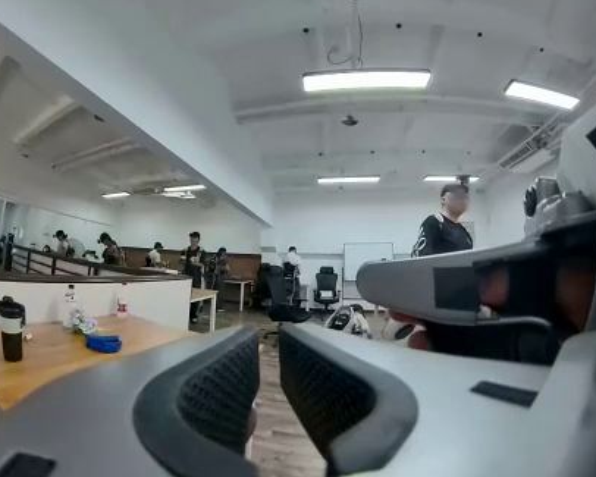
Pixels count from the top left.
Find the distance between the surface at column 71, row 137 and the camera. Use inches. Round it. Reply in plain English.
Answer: The z-distance from the camera to the surface at column 71, row 137 is 112 in.
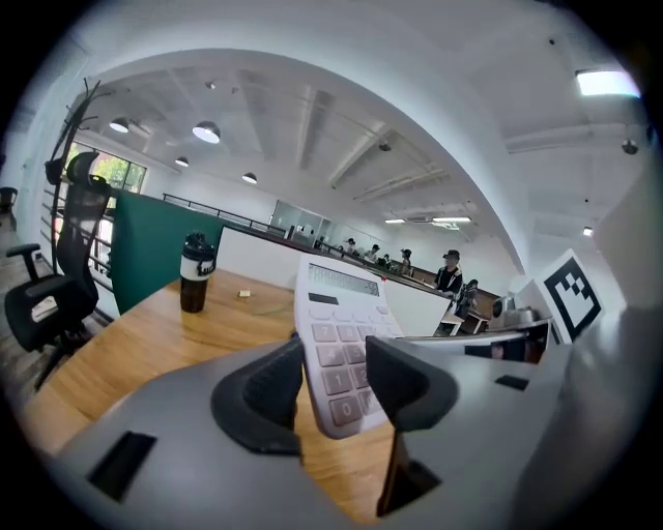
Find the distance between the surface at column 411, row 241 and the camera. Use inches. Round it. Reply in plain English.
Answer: The z-distance from the camera to the surface at column 411, row 241 is 206 in.
